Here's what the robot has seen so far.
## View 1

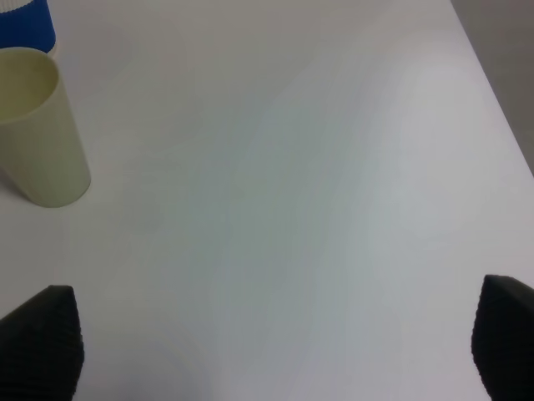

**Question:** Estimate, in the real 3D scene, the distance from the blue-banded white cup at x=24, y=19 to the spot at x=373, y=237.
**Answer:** around 34.4 centimeters

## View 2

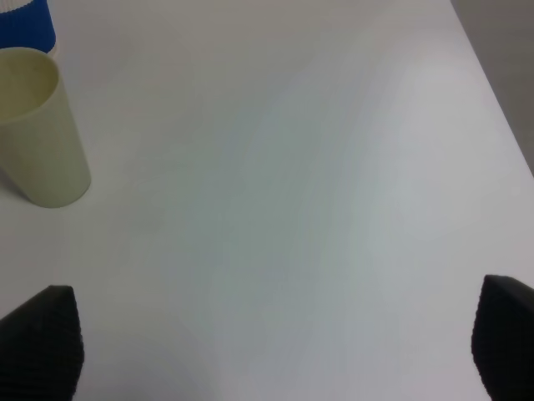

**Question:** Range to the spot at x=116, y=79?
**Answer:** around 49.2 centimeters

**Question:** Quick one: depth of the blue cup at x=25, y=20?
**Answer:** around 43.3 centimeters

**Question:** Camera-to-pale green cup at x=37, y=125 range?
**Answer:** around 32.1 centimeters

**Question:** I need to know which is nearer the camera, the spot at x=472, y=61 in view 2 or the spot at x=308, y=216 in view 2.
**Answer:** the spot at x=308, y=216 in view 2

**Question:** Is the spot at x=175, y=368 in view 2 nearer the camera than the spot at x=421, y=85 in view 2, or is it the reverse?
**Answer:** the spot at x=175, y=368 in view 2

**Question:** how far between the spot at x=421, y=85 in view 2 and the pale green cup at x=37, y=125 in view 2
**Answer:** around 35.6 centimeters

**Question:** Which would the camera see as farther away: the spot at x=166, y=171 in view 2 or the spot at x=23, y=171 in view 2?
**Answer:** the spot at x=166, y=171 in view 2

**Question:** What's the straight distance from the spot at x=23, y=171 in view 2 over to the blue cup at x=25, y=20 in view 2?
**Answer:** around 15.9 centimeters

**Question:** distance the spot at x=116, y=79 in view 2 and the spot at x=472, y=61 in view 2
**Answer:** around 36.3 centimeters

